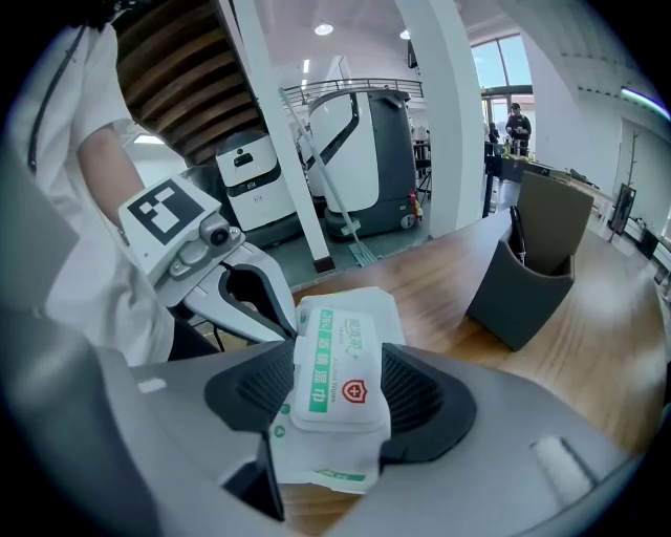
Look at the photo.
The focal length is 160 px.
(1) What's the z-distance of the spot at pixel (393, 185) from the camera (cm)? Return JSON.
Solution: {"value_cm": 101.9}
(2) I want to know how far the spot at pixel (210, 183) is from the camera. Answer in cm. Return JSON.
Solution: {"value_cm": 121.6}
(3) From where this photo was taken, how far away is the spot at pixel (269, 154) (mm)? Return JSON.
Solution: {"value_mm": 1091}
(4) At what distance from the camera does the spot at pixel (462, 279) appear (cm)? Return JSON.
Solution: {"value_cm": 20.5}
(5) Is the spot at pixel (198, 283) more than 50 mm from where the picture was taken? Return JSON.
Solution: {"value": true}
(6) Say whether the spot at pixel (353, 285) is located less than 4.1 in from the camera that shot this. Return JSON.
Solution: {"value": false}
